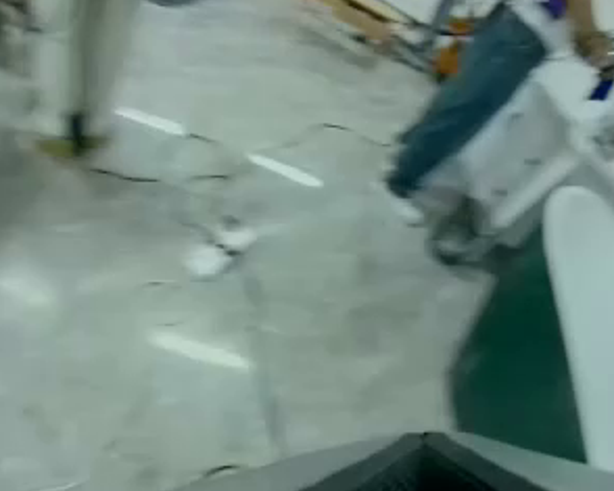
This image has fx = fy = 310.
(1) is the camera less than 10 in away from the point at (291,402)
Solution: No.
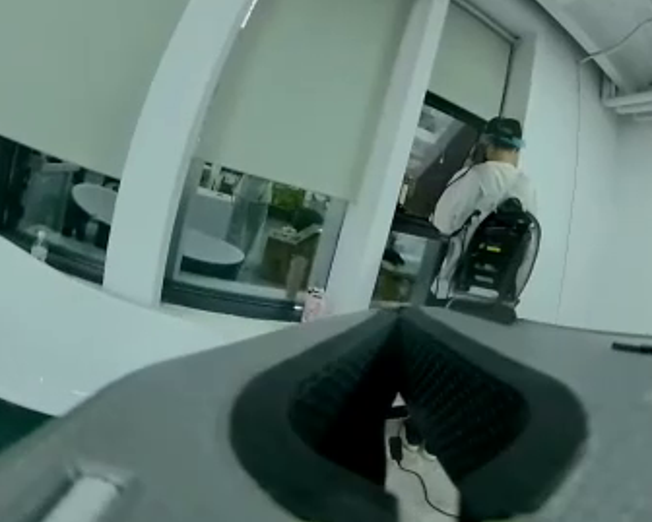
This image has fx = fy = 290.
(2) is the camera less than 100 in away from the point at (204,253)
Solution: Yes.
